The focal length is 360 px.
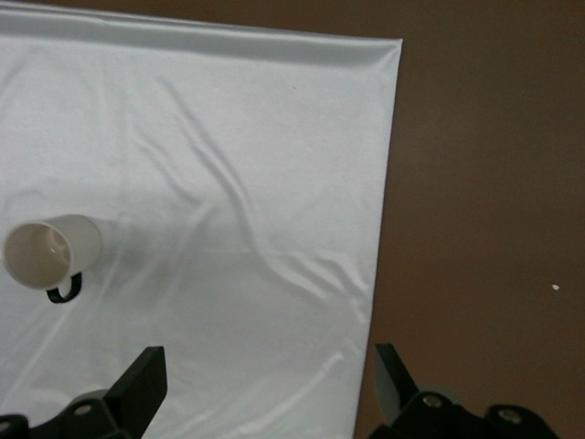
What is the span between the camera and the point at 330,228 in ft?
1.814

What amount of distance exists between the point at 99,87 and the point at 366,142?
40.2 cm

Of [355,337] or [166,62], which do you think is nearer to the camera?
[166,62]

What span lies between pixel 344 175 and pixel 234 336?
12.38 inches

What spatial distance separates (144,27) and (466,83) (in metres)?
0.474

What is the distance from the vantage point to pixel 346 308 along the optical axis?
574mm

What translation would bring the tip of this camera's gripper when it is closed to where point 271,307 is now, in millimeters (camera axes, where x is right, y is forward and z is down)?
(-26, 409, 81)

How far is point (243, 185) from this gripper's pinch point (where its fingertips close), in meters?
0.399

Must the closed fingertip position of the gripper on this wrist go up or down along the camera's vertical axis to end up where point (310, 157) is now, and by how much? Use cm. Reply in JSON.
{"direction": "up", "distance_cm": 15.5}

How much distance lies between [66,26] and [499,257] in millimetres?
738

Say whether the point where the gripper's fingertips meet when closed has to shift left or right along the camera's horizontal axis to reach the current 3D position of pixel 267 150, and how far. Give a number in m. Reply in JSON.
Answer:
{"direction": "left", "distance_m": 0.030}

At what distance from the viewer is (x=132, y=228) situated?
1.793ft

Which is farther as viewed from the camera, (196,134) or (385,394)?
(196,134)

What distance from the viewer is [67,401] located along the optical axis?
0.593 metres

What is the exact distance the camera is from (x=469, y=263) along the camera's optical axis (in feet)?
1.854

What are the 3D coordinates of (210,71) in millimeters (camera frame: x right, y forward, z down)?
(-122, 513, -217)

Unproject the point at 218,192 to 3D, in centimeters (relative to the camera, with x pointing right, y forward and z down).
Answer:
(-11.7, 54.1, -4.3)

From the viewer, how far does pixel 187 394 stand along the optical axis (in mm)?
596

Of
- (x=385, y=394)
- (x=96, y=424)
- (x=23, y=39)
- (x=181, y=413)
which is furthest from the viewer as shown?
(x=181, y=413)

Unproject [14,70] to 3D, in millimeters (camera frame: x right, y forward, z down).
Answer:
(-406, 509, -217)

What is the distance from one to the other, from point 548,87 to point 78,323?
32.22 inches

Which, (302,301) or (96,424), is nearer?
(96,424)

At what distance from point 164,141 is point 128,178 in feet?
0.265

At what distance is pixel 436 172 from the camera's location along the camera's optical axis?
0.541 meters

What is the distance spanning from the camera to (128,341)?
1.895 feet

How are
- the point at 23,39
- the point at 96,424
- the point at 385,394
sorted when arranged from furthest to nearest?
the point at 23,39, the point at 385,394, the point at 96,424

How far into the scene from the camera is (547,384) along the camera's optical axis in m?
0.602
